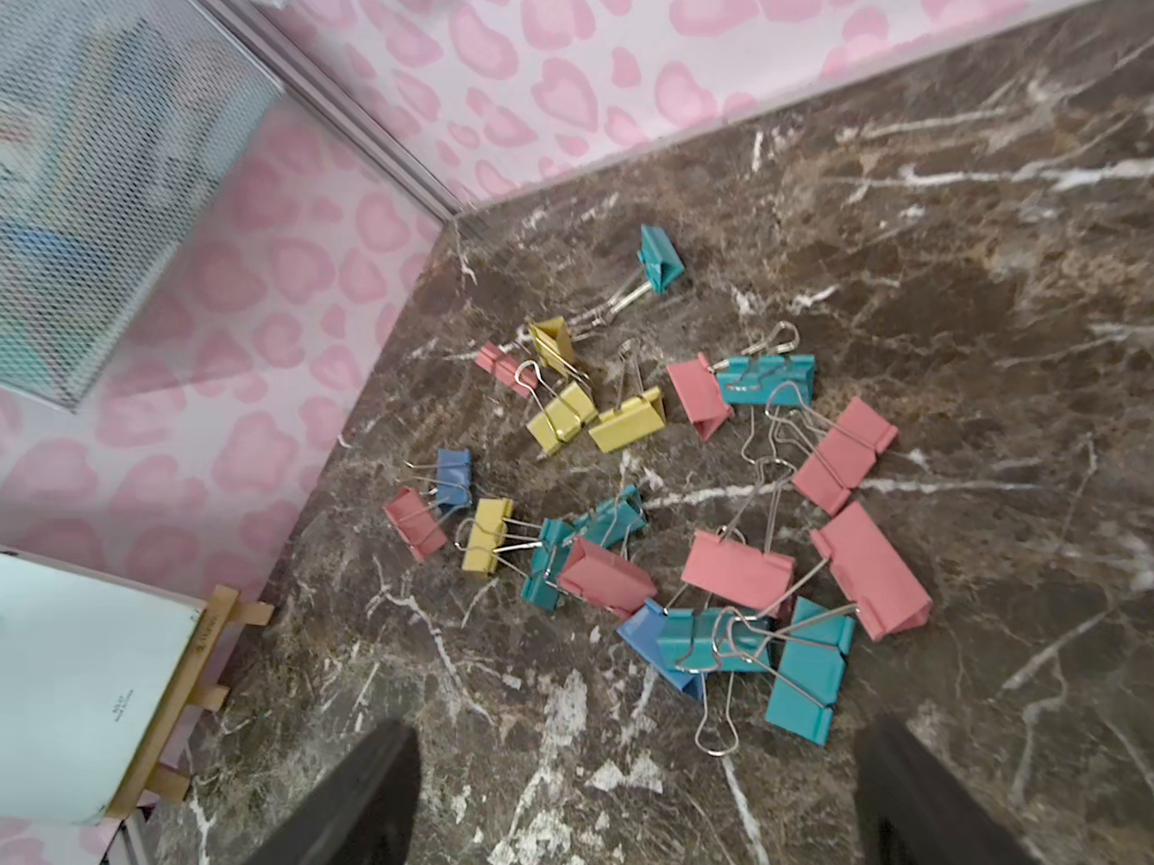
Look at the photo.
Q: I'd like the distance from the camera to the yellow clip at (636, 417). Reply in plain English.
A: About 381 mm.
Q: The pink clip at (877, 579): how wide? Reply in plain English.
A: 28 mm
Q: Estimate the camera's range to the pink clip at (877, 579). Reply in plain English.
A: That's 246 mm.
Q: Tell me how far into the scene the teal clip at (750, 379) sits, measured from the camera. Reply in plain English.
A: Close to 317 mm.
